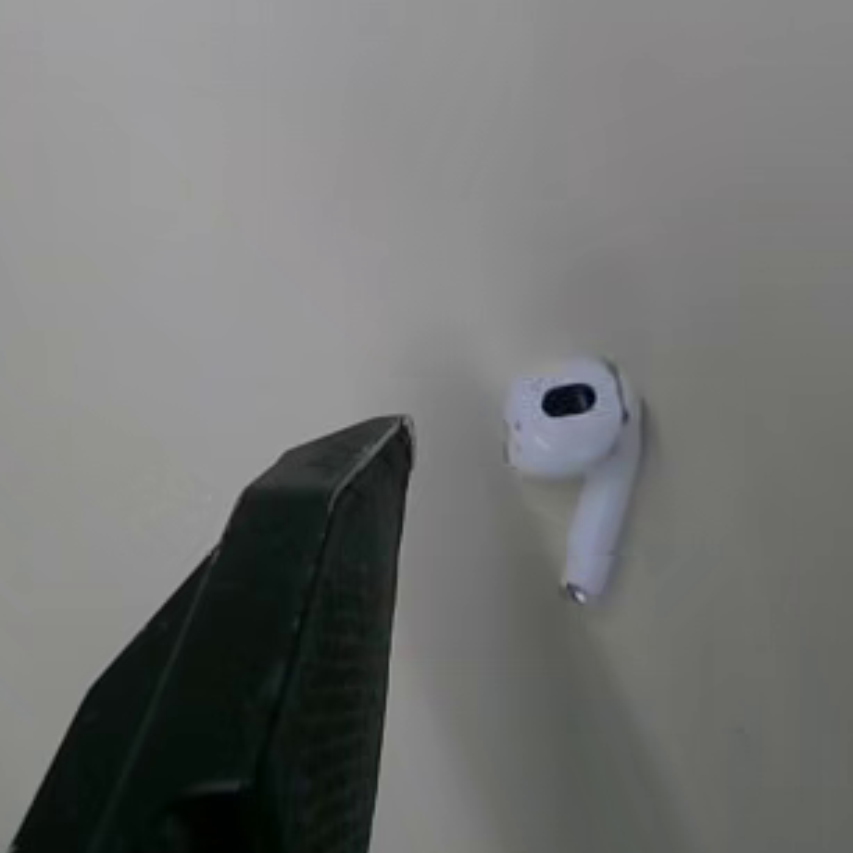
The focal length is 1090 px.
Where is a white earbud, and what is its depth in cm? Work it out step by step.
Location: (570, 415)
Endpoints: (572, 362), (572, 598)
Size in the image = 598 − 362 = 236 px
Physical size ≈ 2.8 cm
Depth = focal length × physical size / size in the image = 1090 × 2.8 / 236 = 12.9 cm
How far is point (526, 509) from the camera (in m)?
0.130
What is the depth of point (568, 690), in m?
0.129
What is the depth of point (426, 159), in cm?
13.0
